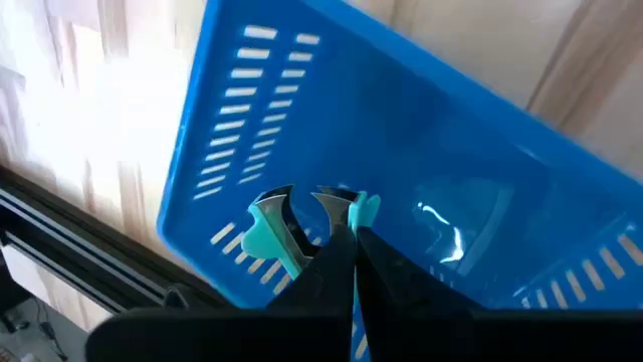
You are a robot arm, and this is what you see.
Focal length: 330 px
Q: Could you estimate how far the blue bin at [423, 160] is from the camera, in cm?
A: 13.5 cm
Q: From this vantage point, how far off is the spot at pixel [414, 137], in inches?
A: 5.2 in
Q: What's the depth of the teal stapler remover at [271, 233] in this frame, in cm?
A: 11.6 cm
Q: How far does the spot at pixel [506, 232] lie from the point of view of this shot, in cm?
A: 13.3 cm
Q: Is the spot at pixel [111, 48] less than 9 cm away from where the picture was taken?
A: no
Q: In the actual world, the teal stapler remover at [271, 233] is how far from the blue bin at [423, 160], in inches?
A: 2.7 in
